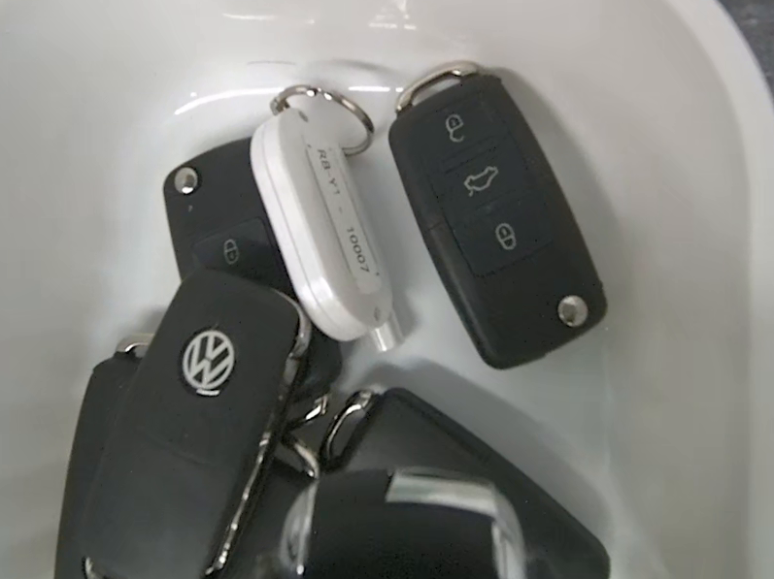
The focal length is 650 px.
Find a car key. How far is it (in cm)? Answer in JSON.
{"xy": [514, 263], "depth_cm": 15.1}
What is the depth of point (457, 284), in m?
0.153
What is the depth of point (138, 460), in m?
0.139
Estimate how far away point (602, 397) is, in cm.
15.8
